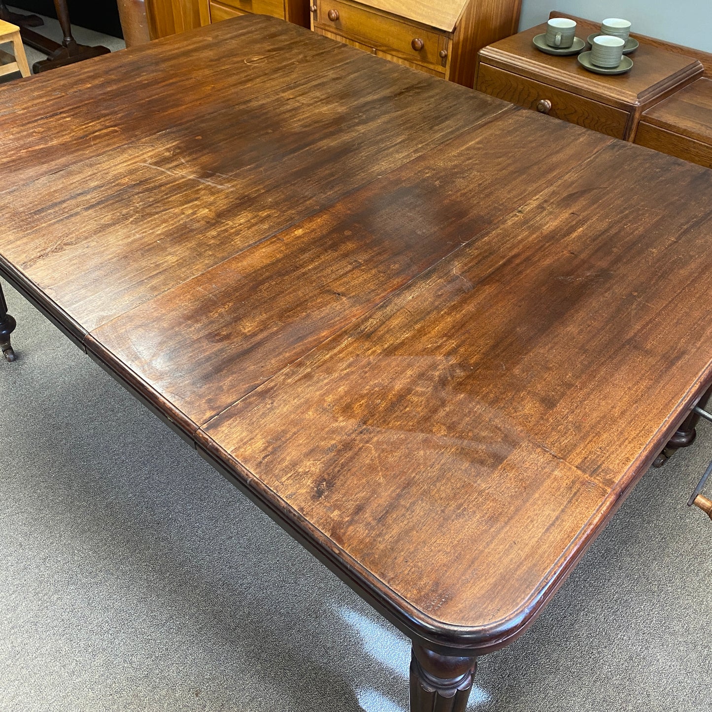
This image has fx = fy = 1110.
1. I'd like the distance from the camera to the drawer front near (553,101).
About 9.5 feet.
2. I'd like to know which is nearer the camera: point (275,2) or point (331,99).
Point (331,99).
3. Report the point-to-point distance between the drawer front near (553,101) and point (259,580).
About 4.7 feet.
